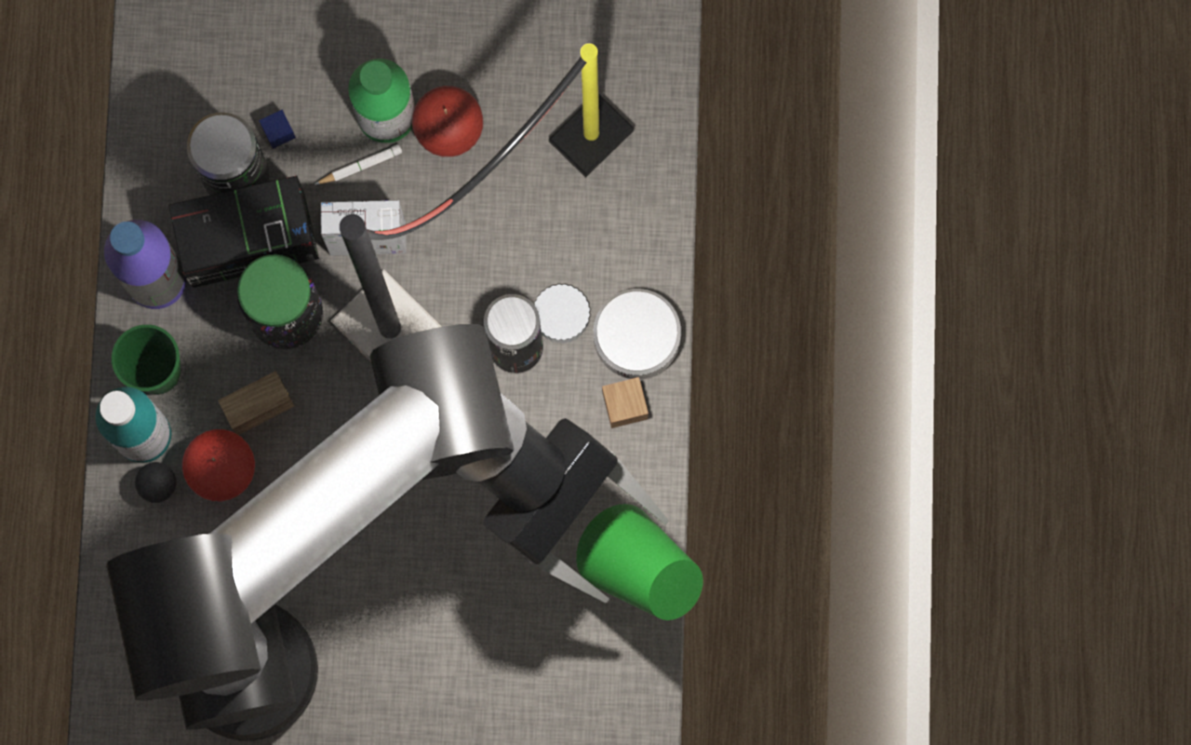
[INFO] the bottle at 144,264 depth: 285 centimetres
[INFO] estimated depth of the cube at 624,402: 294 centimetres
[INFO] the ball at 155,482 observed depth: 292 centimetres
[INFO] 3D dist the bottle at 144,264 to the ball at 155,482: 22 centimetres
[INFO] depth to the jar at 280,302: 288 centimetres
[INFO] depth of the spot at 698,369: 391 centimetres
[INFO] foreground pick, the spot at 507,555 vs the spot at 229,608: the spot at 229,608
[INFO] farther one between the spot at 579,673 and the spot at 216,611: the spot at 579,673
